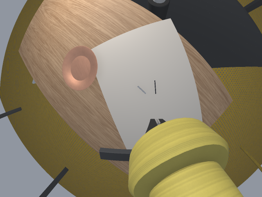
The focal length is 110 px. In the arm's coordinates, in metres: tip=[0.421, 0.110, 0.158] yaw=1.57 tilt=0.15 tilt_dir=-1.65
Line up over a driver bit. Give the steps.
Driver bit: pixel (155, 87)
Where the gripper would land: (152, 93)
Offset right in the image ~ 0.009 m
Offset up in the image ~ 0.022 m
Image right, in the arm's axes = (cos(yaw), sin(yaw)) = (cos(1.57), sin(1.57)) = (0.001, 1.000)
Image up, in the arm's axes = (-sin(yaw), cos(yaw)) = (-1.000, 0.001)
Move = offset right * image right + offset up * image up = 0.009 * (0.001, 1.000) + 0.022 * (-1.000, 0.001) = (-0.022, 0.009) m
New position = tip + move = (0.421, 0.110) + (-0.022, 0.009) = (0.399, 0.119) m
Length of the move = sqrt((-0.022)**2 + 0.009**2) = 0.024 m
Lined up before moving (within 0.02 m)? 0.024 >= 0.02, so no
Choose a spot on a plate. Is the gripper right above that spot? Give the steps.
Plate: pixel (80, 68)
Where the gripper would land: (152, 93)
Offset right in the image ~ -0.302 m
Offset up in the image ~ 0.097 m
Image right, in the arm's axes = (cos(yaw), sin(yaw)) = (cos(1.57), sin(1.57)) = (0.001, 1.000)
Image up, in the arm's axes = (-sin(yaw), cos(yaw)) = (-1.000, 0.001)
Move = offset right * image right + offset up * image up = -0.302 * (0.001, 1.000) + 0.097 * (-1.000, 0.001) = (-0.097, -0.302) m
New position = tip + move = (0.421, 0.110) + (-0.097, -0.302) = (0.324, -0.192) m
Length of the move = sqrt((-0.097)**2 + (-0.302)**2) = 0.317 m
Lined up (within 0.02 m)? 0.317 >= 0.02, so no
